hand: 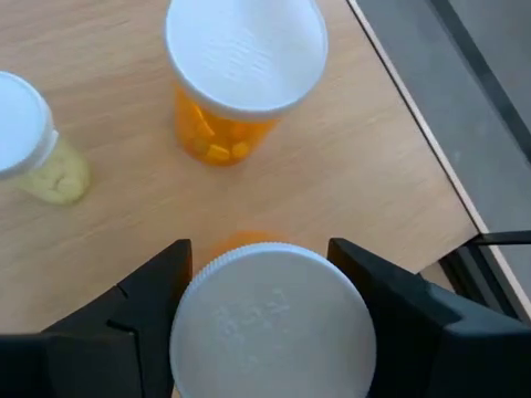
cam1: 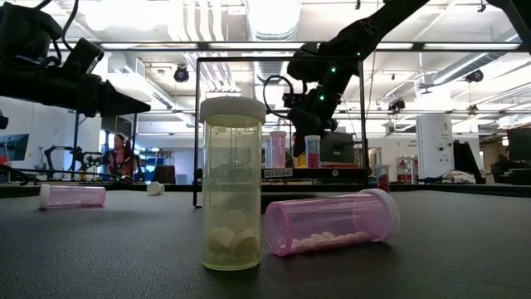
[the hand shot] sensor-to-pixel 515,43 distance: 107.3 cm.
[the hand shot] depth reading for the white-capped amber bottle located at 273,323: 9.2 cm.
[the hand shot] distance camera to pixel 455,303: 7.3 cm.
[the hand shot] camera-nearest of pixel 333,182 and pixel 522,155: Pixel 333,182.
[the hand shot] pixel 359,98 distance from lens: 18.0 cm.
